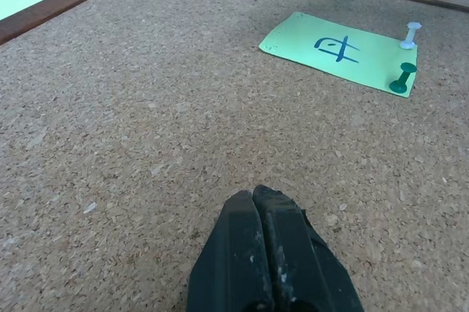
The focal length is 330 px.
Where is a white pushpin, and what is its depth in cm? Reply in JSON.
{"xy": [407, 43], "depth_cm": 17.4}
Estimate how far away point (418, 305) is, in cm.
8.8
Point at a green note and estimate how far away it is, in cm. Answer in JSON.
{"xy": [366, 59], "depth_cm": 16.8}
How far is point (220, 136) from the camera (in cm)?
12.7
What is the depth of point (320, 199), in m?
0.11
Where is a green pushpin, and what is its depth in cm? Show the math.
Pixel: (398, 86)
Opposite edges: (396, 91), (410, 63)
Size in pixels = √((410 - 396)² + (91 - 63)²) = 31 px
Real size ≈ 1.3 cm
Distance = focal length × real size / size in pixels = 330 × 1.3 / 31 = 13.8 cm
